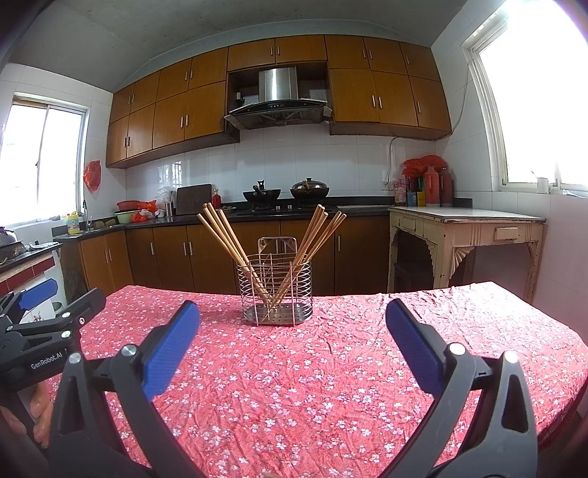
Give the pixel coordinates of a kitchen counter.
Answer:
[206, 219]

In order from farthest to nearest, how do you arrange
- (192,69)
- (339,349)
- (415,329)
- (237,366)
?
(192,69), (339,349), (237,366), (415,329)

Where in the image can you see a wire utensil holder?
(272, 291)

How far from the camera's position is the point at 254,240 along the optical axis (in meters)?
1.637

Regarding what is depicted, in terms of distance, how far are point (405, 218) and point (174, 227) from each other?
1686mm

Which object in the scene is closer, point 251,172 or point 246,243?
point 246,243

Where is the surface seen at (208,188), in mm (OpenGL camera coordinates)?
(-848, 522, -2124)

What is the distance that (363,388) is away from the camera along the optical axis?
253 mm

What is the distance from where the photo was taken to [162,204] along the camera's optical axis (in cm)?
218.6

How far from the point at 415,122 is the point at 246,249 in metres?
1.768

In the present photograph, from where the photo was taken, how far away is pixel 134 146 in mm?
1795

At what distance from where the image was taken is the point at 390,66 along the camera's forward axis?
1.451 m

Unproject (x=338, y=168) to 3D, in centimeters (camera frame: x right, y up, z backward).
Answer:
(43.0, 67.9, -203.7)

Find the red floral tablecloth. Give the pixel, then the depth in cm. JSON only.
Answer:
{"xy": [323, 368], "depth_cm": 30.7}

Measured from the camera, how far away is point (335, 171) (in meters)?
2.046

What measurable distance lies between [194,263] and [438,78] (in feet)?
9.288

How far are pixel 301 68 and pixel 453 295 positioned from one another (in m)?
2.113

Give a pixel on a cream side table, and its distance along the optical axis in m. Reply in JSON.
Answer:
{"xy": [467, 228], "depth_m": 0.703}

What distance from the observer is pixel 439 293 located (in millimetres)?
512

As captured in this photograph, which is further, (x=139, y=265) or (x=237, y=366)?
(x=139, y=265)

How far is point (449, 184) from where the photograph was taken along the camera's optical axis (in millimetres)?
1609
